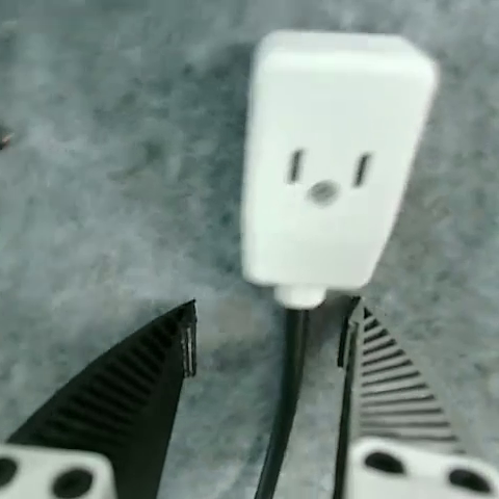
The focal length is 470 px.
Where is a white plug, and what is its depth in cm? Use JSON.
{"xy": [341, 101], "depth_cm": 7.8}
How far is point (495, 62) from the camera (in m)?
0.096
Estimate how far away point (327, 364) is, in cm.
12.8
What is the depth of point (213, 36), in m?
0.096
